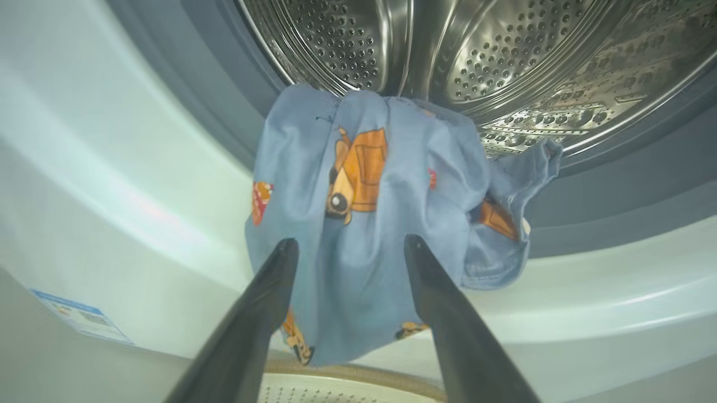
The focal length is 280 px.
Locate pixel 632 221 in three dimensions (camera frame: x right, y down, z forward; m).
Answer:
(0.145, 0.016, 0.140)

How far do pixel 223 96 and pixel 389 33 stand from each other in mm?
339

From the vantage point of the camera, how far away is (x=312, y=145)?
0.13 m

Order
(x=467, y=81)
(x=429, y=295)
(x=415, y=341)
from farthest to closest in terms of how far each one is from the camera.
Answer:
(x=467, y=81) > (x=415, y=341) > (x=429, y=295)

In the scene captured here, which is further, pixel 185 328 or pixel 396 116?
pixel 185 328

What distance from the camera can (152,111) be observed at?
120 millimetres

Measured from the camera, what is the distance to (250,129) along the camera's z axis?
0.413 ft

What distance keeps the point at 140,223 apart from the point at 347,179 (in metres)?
0.12

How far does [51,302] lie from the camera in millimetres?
238

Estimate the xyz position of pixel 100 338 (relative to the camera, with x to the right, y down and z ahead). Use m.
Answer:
(-0.290, 0.166, 0.299)

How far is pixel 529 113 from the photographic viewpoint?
1.322 feet

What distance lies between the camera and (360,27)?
0.39m

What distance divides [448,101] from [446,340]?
0.44m

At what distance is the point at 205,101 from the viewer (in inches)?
4.60

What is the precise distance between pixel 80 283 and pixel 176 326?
3.19 inches

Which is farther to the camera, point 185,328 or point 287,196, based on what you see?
point 185,328

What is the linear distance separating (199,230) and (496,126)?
0.42 m

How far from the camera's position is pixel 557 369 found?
0.791 feet

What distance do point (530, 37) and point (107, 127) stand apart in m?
0.48

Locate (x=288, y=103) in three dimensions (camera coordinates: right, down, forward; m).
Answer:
(-0.035, -0.046, 0.144)

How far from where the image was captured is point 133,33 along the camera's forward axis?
0.10 m

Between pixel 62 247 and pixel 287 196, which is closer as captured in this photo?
pixel 287 196

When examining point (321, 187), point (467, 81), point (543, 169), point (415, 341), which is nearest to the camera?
point (321, 187)
